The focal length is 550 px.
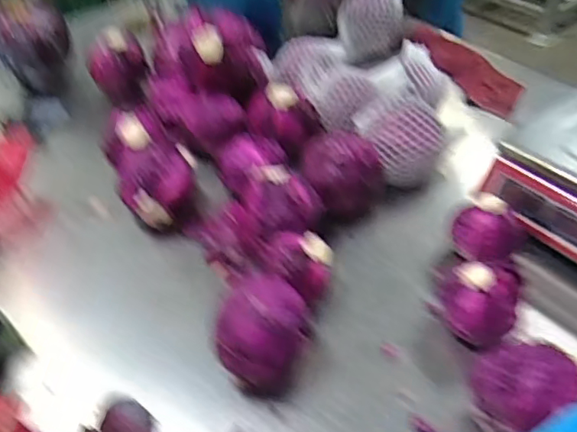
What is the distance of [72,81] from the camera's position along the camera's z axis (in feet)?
3.82

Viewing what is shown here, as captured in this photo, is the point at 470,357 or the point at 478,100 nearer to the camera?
the point at 470,357

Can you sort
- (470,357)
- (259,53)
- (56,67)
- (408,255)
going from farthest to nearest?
1. (56,67)
2. (259,53)
3. (408,255)
4. (470,357)

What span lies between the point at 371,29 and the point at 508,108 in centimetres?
32.0

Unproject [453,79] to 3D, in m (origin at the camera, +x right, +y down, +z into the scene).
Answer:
(0.324, -0.269, 1.114)

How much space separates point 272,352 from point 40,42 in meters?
0.87

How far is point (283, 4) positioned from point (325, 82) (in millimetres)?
354

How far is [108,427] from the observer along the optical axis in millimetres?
596

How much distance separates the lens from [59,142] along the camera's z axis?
103.2 cm

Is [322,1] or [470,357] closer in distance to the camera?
[470,357]

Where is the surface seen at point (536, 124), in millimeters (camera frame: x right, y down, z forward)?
(347, -129, 802)

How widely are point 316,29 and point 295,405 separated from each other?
0.88 m

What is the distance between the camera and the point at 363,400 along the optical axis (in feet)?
2.05

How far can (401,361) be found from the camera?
659 mm

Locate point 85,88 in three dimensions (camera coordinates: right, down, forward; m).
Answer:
(-0.453, -0.284, 1.207)

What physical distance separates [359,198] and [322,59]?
0.918 ft

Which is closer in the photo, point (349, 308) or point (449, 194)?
point (349, 308)

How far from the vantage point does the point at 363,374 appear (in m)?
0.65

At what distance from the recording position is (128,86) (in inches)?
40.83

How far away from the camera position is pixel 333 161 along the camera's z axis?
0.78 meters

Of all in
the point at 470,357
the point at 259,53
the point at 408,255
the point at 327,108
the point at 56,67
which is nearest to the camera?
the point at 470,357

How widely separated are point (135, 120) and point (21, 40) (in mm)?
435

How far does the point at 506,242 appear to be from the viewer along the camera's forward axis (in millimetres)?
710
